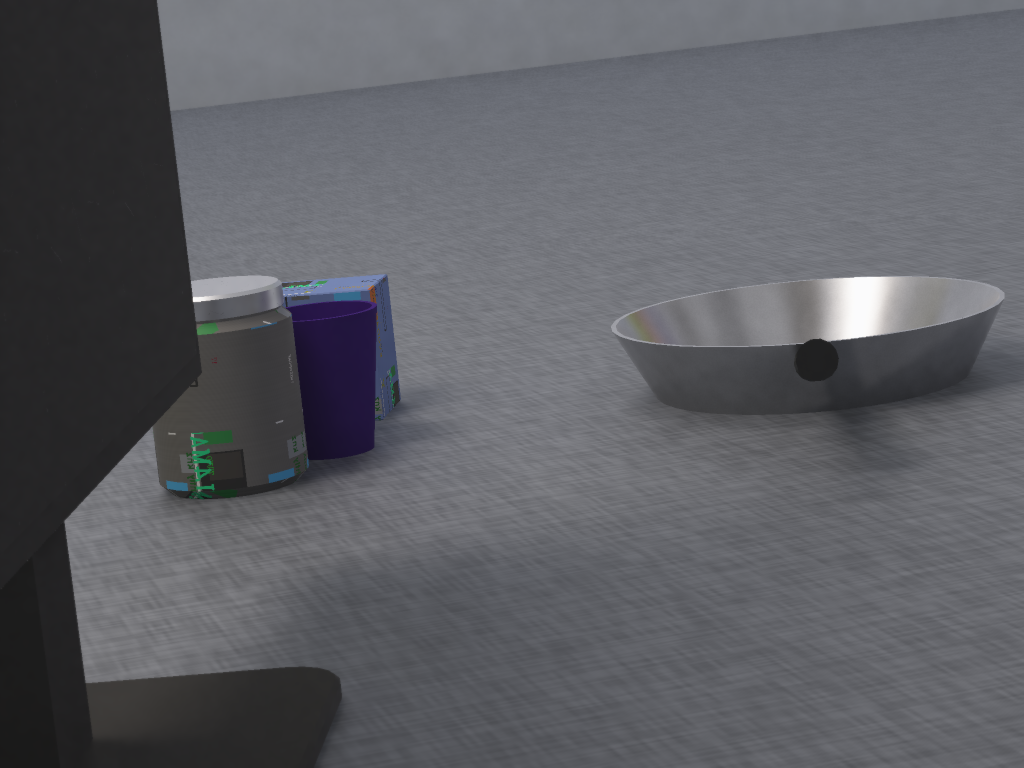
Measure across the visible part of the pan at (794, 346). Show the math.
Actual size ~ 21.2 cm
Endpoints: (631, 359), (988, 332)
Size in pixels = sqrt((988 - 631)**2 + (359 - 332)**2) = 358 px
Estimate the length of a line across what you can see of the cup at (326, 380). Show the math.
Actual size ~ 4.6 cm
Endpoints: (300, 384), (375, 373)
Size in pixels = sqrt((375 - 300)**2 + (384 - 373)**2) = 76 px
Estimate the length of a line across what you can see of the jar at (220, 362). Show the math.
Actual size ~ 12.7 cm
Endpoints: (211, 278), (236, 496)
Size in pixels = sqrt((236 - 211)**2 + (496 - 278)**2) = 219 px
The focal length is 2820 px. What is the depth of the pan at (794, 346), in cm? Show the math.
Distance = focal length * actual size / size in pixels = 2820 * 21.2 / 358 = 167.0 cm
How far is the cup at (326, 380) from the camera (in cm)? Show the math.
Distance = focal length * actual size / size in pixels = 2820 * 4.6 / 76 = 170.7 cm
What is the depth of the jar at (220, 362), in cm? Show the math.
Distance = focal length * actual size / size in pixels = 2820 * 12.7 / 219 = 163.5 cm
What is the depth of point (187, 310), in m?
1.316
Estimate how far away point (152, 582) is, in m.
1.386
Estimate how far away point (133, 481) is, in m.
1.637
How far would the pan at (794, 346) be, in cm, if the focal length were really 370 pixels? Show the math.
Distance = focal length * actual size / size in pixels = 370 * 21.2 / 358 = 21.9 cm
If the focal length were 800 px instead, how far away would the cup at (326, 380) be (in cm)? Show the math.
Distance = focal length * actual size / size in pixels = 800 * 4.6 / 76 = 48.4 cm
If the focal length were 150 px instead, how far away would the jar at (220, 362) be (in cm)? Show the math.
Distance = focal length * actual size / size in pixels = 150 * 12.7 / 219 = 8.7 cm
